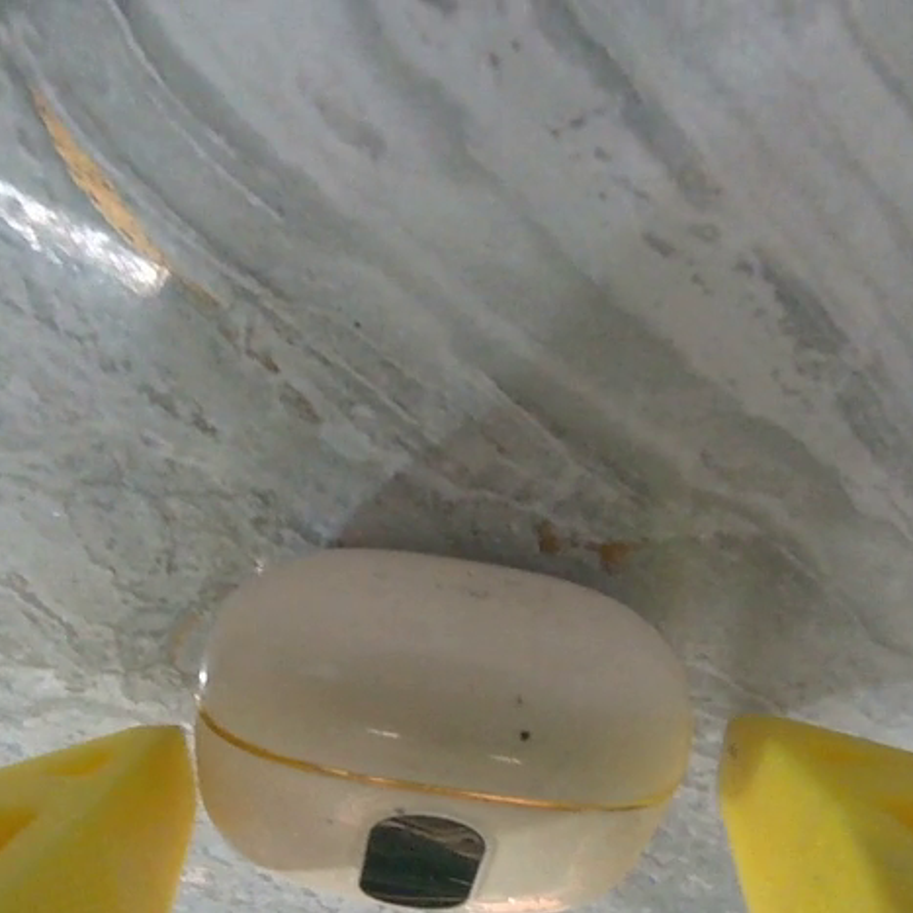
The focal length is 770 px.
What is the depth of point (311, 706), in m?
0.073
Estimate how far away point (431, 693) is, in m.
0.073
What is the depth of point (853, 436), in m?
0.079
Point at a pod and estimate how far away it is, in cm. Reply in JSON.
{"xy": [444, 683], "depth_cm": 7.3}
